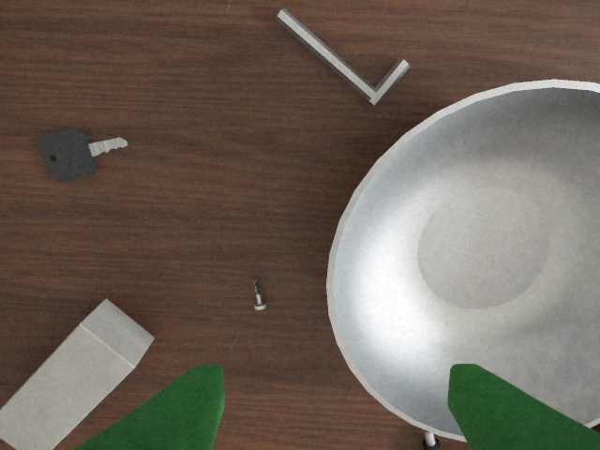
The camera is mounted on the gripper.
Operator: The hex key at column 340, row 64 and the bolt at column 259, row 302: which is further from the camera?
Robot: I'd go with the bolt.
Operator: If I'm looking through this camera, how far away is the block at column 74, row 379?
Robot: Roughly 236 mm from the viewpoint.
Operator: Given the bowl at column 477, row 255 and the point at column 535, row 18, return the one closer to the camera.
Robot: The closer one is the point at column 535, row 18.
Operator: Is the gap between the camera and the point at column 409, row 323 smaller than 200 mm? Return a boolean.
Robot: False
